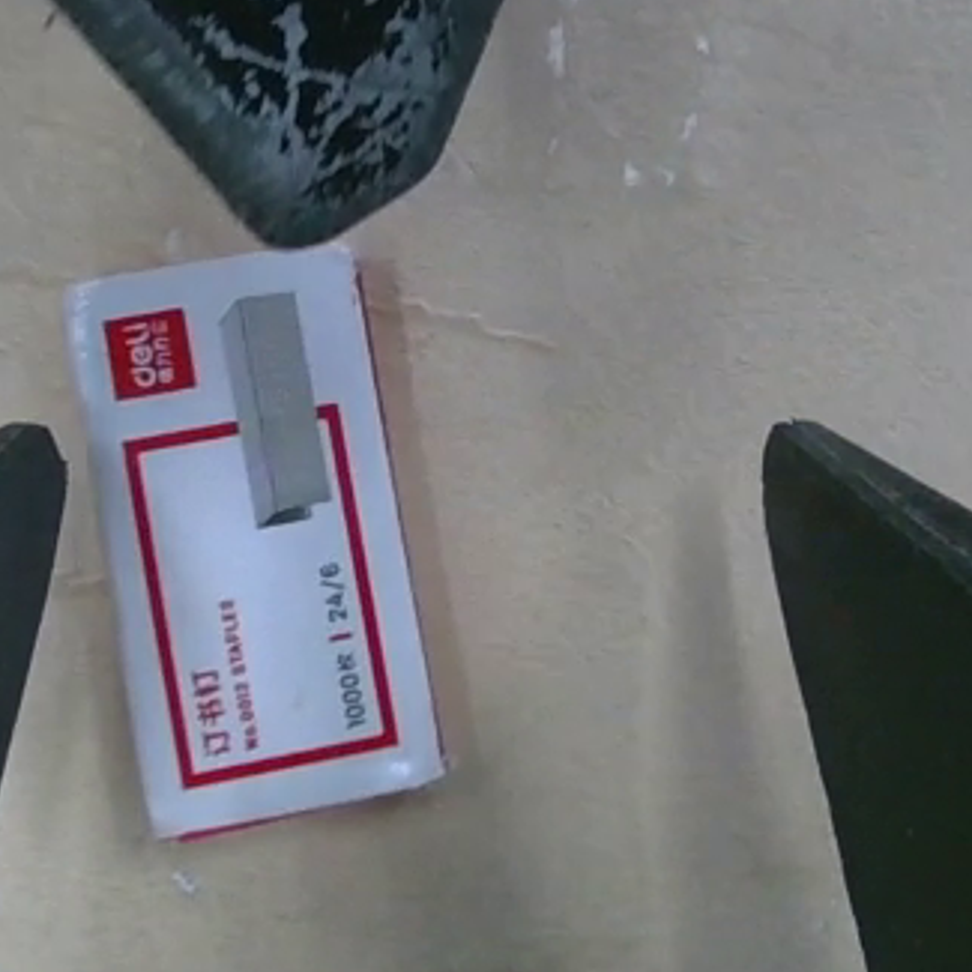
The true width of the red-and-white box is 3 cm.
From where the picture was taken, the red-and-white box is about 16 cm away.
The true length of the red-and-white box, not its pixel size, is 7 cm.
